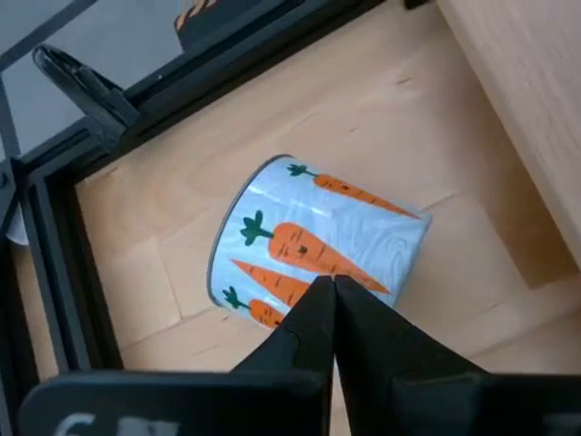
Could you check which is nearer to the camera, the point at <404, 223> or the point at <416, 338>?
the point at <416, 338>

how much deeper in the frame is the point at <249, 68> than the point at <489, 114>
3.2 cm

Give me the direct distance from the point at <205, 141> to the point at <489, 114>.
14.0 cm

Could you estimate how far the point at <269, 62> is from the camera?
20.3 cm

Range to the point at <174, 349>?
19.9 cm

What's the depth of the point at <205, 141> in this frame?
21.3 cm

